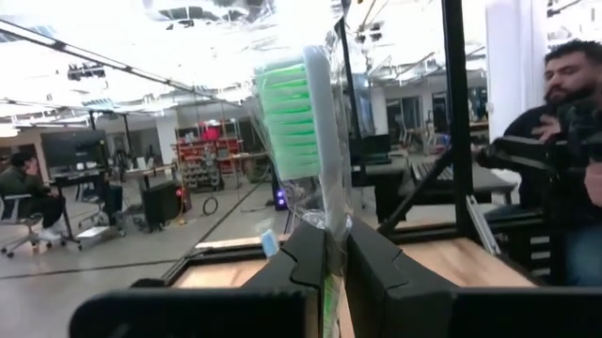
Guess how far the point at (332,247) is from the lens. (Unit: centimetres) No need to be exact. -> 9 centimeters
What is the distance between the camera and the point at (421,281) in centimetres? No need to be exact. -> 6 centimeters
I'd like to know the distance between the point at (383,246) and the point at (533,224). (Unit: centimetres) No need to be exact. -> 92 centimeters
Need depth of the point at (372,265) from the camera. (Unit: centimetres) No need to be exact. -> 7 centimeters
Not the pixel distance, the real one: how far is the point at (332,247) from the point at (479,215) in centimetres? No need to be exact. -> 78 centimeters
How far would I have to move to get from the point at (372,265) to the point at (428,272) in a straight line in centimetres? No need to be exact. -> 1 centimeter
Compute the depth difference, the point at (479,215) minus the point at (383,246). (Unit: centimetres) No need to be exact. -> 66 centimeters
